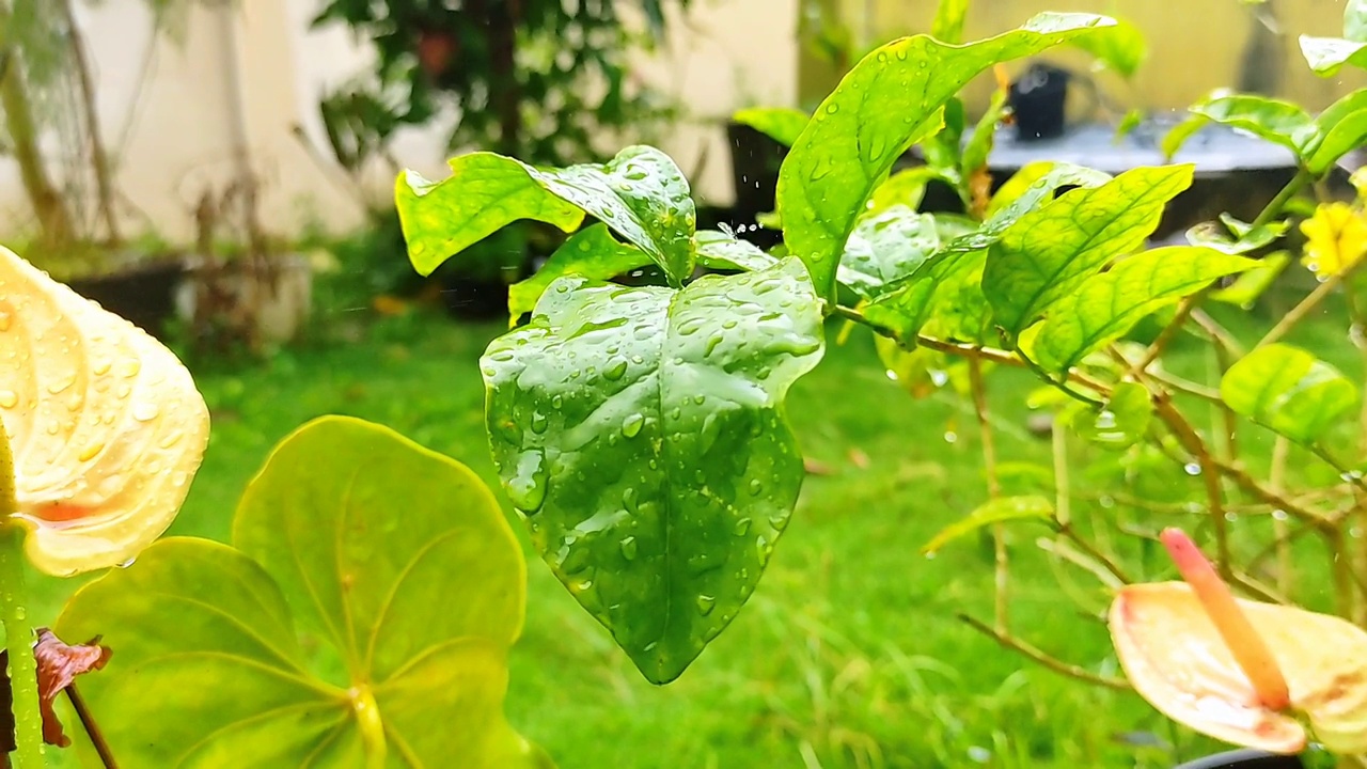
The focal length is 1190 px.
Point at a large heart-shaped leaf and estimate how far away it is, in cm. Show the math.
Position in the image: (320, 618)
Edges: (82, 680), (521, 569)
Size in the image = √((521 − 82)² + (680 − 569)²) = 453 px
True size ≈ 11.0 cm
Depth = focal length × true size ÷ size in the image = 1190 × 11.0 ÷ 453 = 28.9 cm
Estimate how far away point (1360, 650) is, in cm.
28.9
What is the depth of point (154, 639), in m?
0.283
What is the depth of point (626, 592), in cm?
19.5
